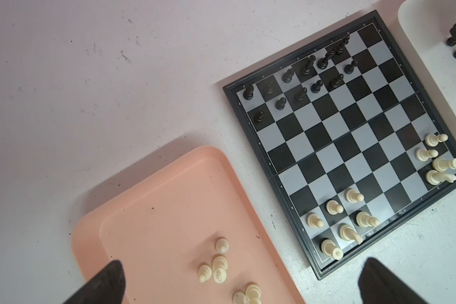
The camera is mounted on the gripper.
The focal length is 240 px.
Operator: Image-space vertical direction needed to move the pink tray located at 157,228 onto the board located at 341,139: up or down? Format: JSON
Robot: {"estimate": "up"}
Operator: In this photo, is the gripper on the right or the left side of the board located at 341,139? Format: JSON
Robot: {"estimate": "left"}
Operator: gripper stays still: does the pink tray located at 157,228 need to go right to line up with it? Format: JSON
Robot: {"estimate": true}
